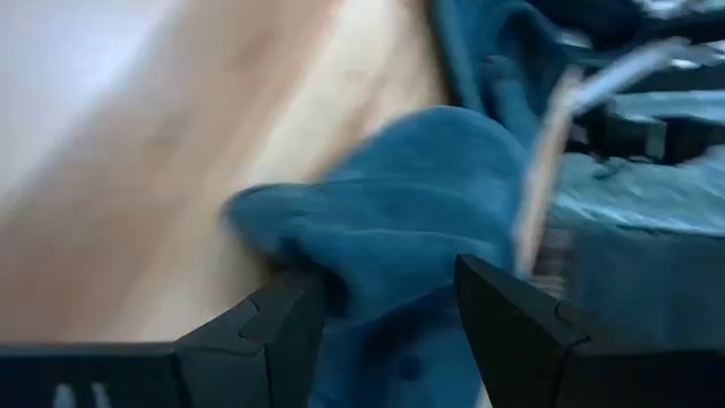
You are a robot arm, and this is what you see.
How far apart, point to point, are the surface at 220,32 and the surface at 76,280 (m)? about 0.084 m
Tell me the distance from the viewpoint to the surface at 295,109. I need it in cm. about 14.4 cm
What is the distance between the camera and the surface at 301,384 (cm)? about 7.7 cm
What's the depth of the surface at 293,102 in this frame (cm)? about 14.3 cm
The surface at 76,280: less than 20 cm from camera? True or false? true
